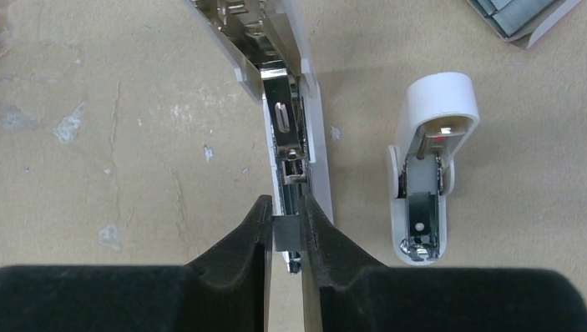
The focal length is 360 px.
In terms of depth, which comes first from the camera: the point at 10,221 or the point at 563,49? The point at 563,49
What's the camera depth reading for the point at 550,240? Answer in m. 0.187 metres
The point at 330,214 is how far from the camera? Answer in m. 0.194 metres
